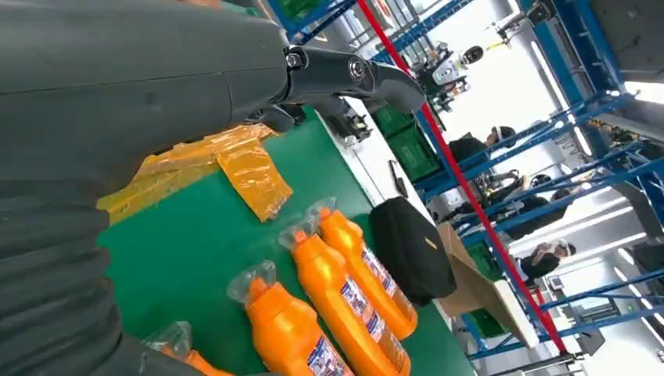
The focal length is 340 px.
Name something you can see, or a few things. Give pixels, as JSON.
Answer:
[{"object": "bottles", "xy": [344, 294]}]

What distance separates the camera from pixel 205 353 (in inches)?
13.59
